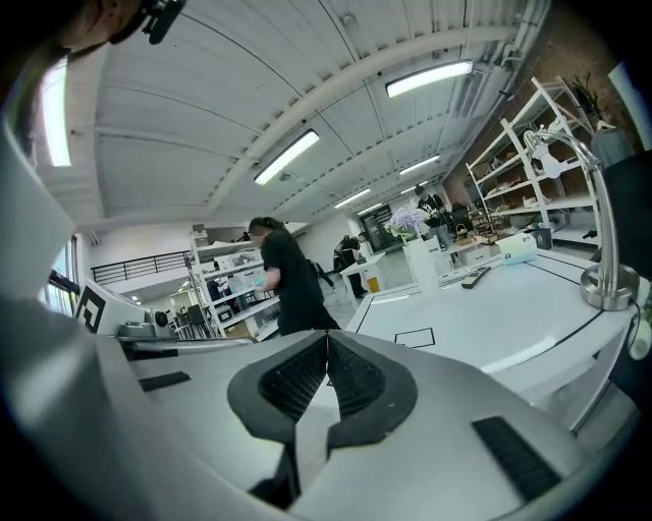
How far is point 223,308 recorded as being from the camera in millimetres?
2116

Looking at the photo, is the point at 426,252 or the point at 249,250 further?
the point at 249,250

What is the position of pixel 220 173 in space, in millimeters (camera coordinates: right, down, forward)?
(-1731, -1312, 2020)

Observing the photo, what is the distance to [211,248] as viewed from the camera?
7.056ft

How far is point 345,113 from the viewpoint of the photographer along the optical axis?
1.79 m

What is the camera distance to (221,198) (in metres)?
2.39

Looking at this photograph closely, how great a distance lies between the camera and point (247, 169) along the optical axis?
2.00 meters

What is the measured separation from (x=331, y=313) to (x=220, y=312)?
193.4cm

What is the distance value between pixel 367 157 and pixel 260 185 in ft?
7.96

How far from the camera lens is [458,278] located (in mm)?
476

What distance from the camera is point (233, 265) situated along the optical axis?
273.4cm

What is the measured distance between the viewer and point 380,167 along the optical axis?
3893 millimetres

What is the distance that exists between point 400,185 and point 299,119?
453.4cm

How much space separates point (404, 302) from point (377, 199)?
17.552ft

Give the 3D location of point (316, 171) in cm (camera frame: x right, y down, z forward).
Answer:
(-25.9, -185.7, 318.2)

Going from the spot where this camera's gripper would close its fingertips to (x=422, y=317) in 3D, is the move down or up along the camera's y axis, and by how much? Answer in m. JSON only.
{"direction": "down", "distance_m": 0.127}

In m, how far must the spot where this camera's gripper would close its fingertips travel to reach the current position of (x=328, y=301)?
3.80

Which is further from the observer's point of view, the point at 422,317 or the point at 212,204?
the point at 212,204

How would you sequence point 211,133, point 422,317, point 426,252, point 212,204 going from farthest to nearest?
point 212,204 > point 211,133 > point 426,252 > point 422,317

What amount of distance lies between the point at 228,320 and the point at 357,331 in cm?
245.4

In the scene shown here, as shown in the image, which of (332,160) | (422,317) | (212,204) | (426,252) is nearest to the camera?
(422,317)

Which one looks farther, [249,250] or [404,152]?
[404,152]

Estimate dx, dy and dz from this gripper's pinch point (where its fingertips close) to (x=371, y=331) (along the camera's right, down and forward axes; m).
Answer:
(0.138, 0.179, 0.321)

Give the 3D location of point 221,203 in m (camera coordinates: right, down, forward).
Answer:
(-2.227, -1.084, 2.765)

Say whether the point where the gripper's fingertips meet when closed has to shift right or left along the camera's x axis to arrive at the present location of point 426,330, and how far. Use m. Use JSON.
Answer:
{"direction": "right", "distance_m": 0.252}

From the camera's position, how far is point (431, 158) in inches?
126.63

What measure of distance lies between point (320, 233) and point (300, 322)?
13.960ft
